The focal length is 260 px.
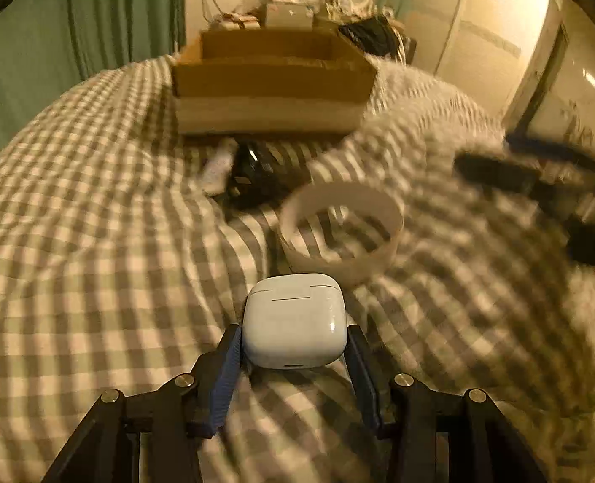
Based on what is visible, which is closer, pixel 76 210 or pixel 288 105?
pixel 76 210

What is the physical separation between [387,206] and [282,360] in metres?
0.133

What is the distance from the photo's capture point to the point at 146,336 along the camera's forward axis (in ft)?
0.335

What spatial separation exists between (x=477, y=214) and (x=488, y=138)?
48.4cm

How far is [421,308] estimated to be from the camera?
0.129m

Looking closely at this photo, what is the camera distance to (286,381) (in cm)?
10.7

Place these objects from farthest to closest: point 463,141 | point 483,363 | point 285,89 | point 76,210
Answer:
point 285,89 > point 463,141 > point 76,210 > point 483,363

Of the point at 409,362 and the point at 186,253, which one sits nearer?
the point at 409,362

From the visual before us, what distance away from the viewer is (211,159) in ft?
0.821

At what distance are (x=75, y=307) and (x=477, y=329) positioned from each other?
206 mm

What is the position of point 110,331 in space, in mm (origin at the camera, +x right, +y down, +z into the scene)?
(-89, 40, 94)

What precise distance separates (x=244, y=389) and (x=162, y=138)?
0.907ft

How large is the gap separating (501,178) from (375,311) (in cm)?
9.8

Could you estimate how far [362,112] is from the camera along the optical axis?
28.1 centimetres

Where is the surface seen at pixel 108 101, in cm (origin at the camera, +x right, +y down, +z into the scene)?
(-25.0, -19.8, 24.2)

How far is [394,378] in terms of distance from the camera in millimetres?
74

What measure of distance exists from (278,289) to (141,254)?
3.08 inches

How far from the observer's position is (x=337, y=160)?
10.16 inches

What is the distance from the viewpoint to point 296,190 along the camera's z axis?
196 millimetres

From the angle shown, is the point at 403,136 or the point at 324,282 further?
the point at 403,136

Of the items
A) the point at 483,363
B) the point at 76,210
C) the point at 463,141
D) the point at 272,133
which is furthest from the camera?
the point at 272,133

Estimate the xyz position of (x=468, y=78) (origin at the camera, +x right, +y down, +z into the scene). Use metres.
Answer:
(1.635, -1.629, 1.725)

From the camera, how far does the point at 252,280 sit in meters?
0.155
